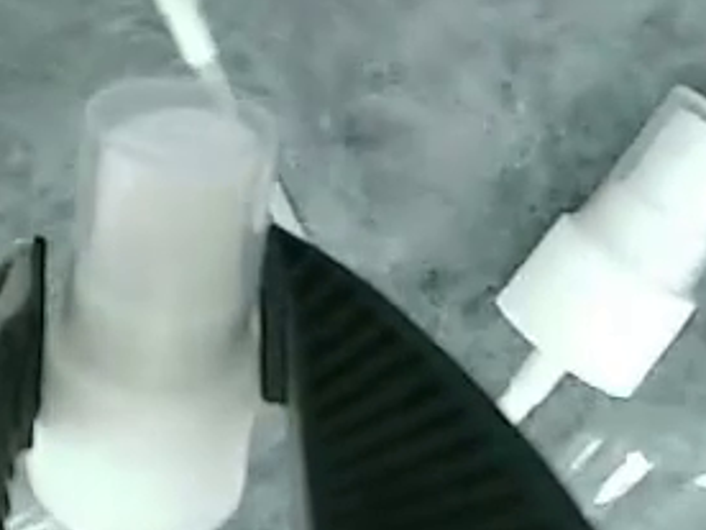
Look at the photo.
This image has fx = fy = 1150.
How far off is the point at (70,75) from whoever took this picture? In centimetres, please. 15.4 centimetres.
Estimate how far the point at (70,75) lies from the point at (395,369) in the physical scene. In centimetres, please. 6.9 centimetres.
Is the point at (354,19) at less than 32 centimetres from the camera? Yep.
